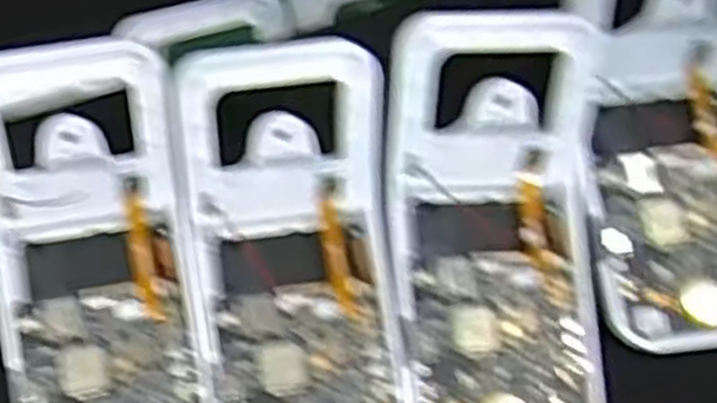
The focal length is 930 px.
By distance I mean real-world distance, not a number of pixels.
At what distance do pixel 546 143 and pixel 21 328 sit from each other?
22.4 cm

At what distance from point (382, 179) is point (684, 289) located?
0.131 metres

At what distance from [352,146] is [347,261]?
4.6cm

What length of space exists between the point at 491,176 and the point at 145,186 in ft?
0.474

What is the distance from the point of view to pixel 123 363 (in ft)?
1.135

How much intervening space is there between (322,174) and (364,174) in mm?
17

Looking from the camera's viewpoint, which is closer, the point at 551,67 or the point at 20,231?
the point at 20,231

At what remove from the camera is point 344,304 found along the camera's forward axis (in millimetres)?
368

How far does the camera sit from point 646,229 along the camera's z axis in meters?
0.406

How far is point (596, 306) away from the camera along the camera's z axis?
0.389 metres

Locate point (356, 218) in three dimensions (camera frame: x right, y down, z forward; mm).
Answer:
(-2, 8, 385)

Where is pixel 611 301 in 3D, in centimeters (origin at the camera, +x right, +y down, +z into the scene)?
(10.0, 4.2, 39.4)

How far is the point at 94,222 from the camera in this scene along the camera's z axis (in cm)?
36.6

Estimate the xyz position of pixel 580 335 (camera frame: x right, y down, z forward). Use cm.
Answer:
(8.6, 5.4, 38.2)

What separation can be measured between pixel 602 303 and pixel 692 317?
38 mm

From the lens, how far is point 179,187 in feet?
1.198

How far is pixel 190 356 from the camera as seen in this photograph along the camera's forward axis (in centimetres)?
35.2

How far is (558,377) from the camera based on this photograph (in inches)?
14.71

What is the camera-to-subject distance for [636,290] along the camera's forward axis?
39.6 centimetres
